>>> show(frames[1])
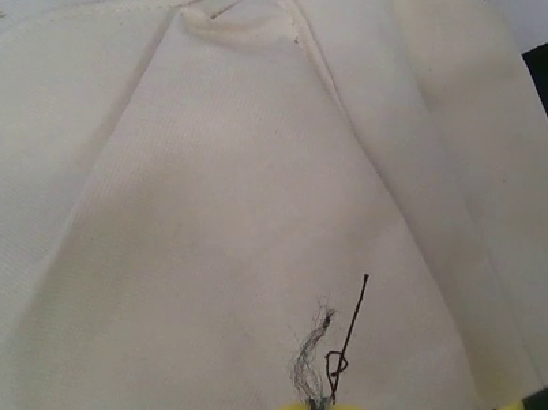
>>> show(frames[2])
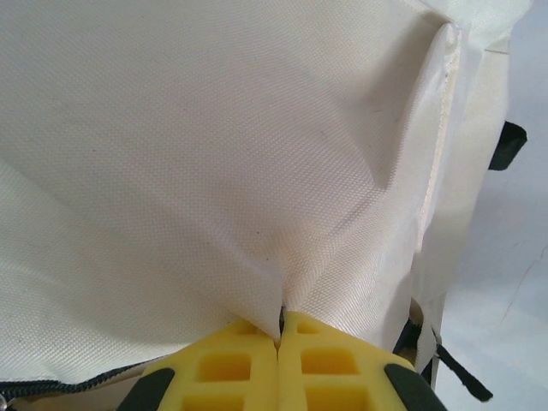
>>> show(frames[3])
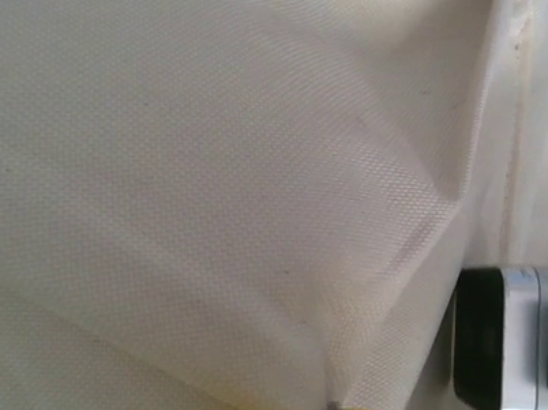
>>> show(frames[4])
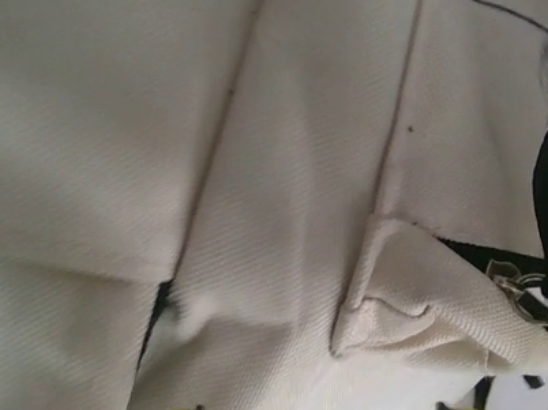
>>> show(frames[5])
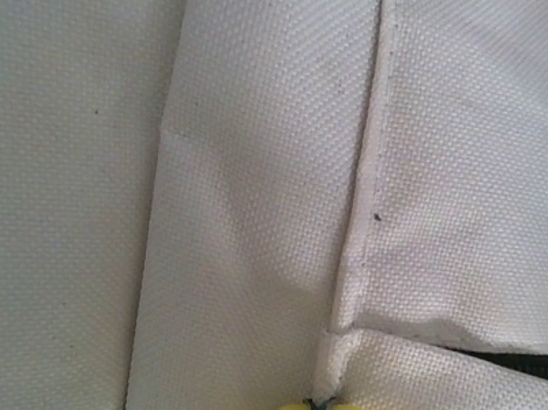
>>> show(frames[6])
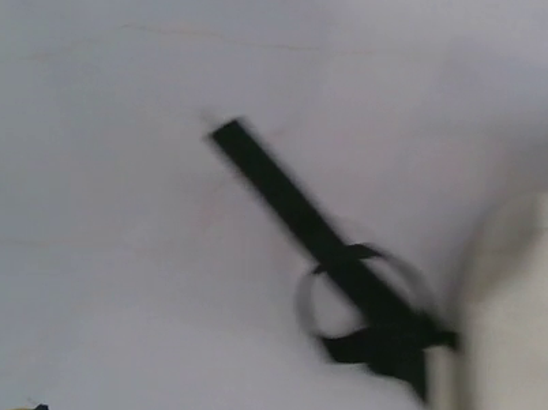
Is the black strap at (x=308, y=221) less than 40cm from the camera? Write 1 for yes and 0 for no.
1

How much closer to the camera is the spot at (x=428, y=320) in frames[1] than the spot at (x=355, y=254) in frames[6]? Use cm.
10.4cm

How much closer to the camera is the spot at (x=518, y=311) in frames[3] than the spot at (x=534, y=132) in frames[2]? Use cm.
16.2cm

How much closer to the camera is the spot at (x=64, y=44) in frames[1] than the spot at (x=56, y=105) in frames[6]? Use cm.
11.2cm

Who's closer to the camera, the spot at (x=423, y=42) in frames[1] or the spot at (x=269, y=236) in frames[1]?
The spot at (x=269, y=236) in frames[1]

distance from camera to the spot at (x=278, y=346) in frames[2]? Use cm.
7.2cm

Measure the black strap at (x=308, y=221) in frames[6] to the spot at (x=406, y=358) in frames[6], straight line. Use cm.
9.3cm

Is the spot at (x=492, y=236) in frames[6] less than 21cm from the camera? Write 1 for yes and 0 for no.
0

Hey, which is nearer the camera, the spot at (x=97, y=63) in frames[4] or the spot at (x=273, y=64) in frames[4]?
The spot at (x=97, y=63) in frames[4]

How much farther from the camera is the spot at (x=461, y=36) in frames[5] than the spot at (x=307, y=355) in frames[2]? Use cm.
2.3cm

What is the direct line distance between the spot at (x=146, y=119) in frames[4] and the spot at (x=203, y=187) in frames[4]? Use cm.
2.1cm

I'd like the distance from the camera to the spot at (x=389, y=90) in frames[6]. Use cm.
35.4cm

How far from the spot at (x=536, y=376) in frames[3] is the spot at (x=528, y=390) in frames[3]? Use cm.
0.4cm

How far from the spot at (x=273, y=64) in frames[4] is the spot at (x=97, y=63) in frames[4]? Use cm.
4.0cm

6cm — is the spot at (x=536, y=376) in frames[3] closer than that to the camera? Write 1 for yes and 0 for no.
0

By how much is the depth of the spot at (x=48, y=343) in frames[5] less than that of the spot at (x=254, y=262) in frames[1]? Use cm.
11.6cm

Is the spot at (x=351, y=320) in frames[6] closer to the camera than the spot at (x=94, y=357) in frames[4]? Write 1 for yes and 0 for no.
0

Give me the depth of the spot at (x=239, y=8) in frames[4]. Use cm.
11.8cm

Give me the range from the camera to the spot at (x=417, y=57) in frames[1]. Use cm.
23.2cm

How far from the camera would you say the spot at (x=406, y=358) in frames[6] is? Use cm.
26.8cm

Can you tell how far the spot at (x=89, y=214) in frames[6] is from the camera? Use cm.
30.0cm

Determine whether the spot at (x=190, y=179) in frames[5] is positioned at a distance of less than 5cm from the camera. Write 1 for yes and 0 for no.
0

